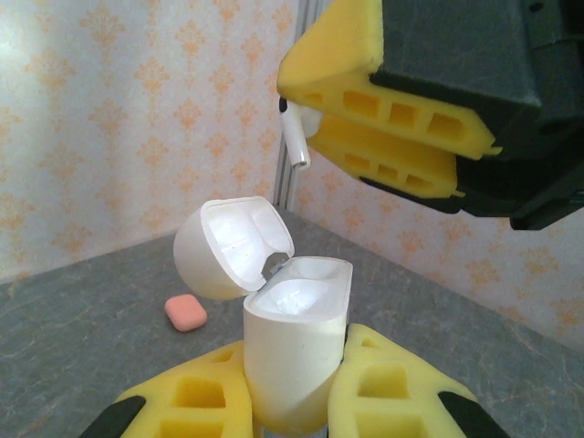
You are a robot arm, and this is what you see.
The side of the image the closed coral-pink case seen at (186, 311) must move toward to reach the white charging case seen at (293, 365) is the right.
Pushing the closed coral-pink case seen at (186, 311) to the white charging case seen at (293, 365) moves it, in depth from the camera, closer
